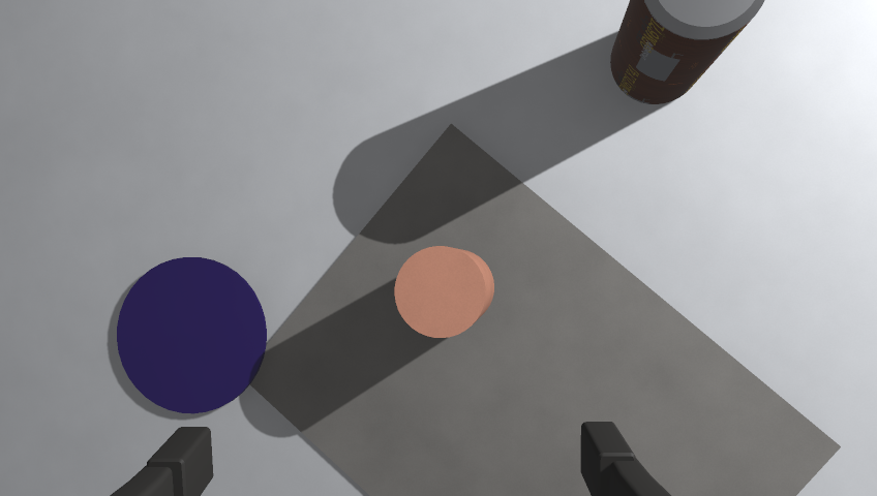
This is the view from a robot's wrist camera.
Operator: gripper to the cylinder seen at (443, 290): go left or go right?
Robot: right
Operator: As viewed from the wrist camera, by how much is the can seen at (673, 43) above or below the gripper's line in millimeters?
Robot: up 113 mm
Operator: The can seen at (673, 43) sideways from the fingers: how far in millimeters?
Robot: right 114 mm
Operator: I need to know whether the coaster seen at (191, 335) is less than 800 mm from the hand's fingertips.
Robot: yep
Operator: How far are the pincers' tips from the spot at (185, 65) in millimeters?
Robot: around 390 mm
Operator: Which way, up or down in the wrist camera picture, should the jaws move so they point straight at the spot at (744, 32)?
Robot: up
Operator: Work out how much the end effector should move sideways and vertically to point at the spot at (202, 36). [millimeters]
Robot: left 146 mm, up 140 mm
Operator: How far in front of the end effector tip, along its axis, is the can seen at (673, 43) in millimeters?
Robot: around 177 mm
